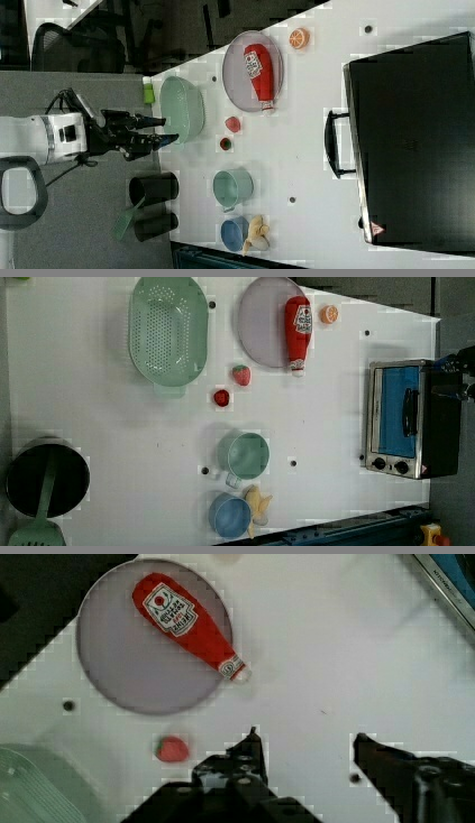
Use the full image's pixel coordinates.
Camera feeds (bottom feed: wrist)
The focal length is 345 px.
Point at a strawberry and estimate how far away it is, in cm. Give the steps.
Location: (172, 749)
Opposite edges: (157, 748), (187, 748)
Size in the image = 187 - 157 = 30 px
Actual size ≈ 4.8 cm
Distance = focal length * actual size / size in the image = 345 * 4.8 / 30 = 55.2 cm
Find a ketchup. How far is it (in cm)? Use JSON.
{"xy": [185, 623], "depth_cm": 50.4}
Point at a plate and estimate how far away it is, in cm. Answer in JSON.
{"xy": [120, 666], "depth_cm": 54.2}
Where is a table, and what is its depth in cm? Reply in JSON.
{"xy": [346, 655], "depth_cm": 56.6}
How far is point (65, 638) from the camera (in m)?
0.547
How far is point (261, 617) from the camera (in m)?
0.559
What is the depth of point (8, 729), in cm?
54.4
